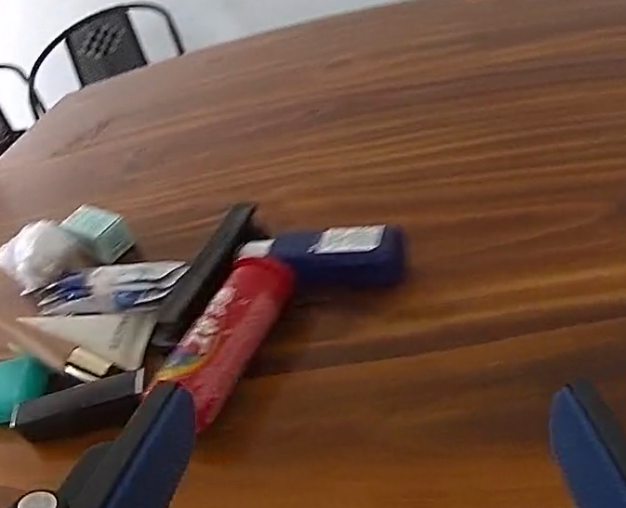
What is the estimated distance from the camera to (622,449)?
0.083m

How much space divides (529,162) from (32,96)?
5.948 feet

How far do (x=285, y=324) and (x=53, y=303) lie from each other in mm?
147

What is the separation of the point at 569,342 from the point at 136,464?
0.190 m

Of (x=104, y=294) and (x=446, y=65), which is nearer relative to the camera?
(x=104, y=294)

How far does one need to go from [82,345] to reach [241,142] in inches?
9.47

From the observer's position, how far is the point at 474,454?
197 millimetres

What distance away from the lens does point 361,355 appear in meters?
0.254

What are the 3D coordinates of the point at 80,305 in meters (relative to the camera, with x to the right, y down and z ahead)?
(-0.134, 0.030, 0.311)

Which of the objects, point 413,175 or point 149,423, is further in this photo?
point 413,175

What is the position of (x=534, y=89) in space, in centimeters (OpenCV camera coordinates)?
(16.9, -12.7, 40.5)

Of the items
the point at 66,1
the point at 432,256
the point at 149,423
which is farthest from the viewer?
the point at 66,1

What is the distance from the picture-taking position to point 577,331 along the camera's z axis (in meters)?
0.224

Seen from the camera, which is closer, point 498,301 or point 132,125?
point 498,301

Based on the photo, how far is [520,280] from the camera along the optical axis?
0.258 meters

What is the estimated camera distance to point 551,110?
0.374m

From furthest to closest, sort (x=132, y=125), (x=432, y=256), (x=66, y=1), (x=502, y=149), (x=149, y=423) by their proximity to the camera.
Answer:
(x=66, y=1), (x=132, y=125), (x=502, y=149), (x=432, y=256), (x=149, y=423)

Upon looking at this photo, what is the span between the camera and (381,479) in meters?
0.201

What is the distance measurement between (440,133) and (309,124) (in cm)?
11.9

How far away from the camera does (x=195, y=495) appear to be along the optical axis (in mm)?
219

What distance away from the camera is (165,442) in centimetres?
10.3

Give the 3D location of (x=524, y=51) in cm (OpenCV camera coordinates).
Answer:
(18.7, -18.3, 46.7)

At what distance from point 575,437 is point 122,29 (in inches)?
80.73
